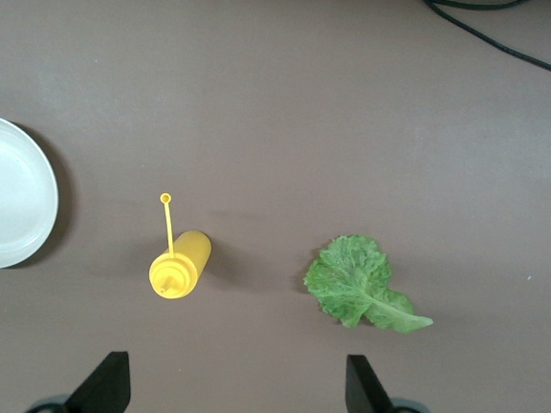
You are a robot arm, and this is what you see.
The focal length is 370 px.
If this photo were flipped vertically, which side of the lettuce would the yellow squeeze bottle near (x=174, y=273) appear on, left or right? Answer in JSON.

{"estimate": "left"}

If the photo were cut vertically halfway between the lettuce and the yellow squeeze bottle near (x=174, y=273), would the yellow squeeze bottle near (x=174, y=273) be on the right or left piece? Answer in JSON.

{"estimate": "left"}

